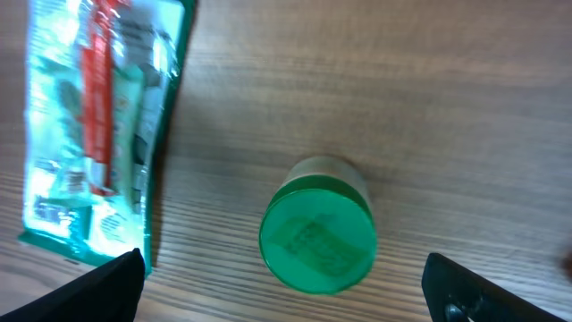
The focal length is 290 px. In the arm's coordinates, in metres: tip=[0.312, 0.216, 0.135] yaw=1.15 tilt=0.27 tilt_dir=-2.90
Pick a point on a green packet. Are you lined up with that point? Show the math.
Green packet: pixel (88, 226)
Going straight down, the gripper lands at: (303, 202)
Offset right in the image ≈ -0.218 m
Offset up in the image ≈ -0.069 m
Image right, in the arm's axes = (cos(yaw), sin(yaw)) = (cos(1.15), sin(1.15)) = (0.408, 0.913)
Image up, in the arm's axes = (-sin(yaw), cos(yaw)) = (-0.913, 0.408)
Move = offset right × image right + offset up × image up = -0.218 × (0.408, 0.913) + (-0.069) × (-0.913, 0.408) = (-0.026, -0.227) m
New position = tip + move = (0.312, 0.216) + (-0.026, -0.227) = (0.286, -0.011) m
Length of the move = √((-0.026)² + (-0.227)²) = 0.228 m
Lined up (within 0.02 m)? 0.228 ≥ 0.02, so no
